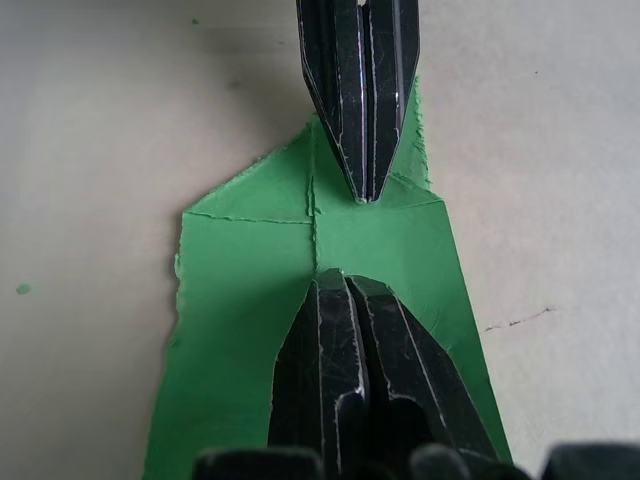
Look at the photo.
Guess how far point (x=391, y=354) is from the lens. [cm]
6.5 centimeters
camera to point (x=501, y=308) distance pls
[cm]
10.7 centimeters
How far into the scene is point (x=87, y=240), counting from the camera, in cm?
11.0 centimeters
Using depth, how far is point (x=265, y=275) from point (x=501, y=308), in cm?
6.6 centimeters
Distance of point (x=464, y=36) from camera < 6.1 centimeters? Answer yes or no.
No
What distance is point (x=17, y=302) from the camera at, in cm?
10.2 centimeters
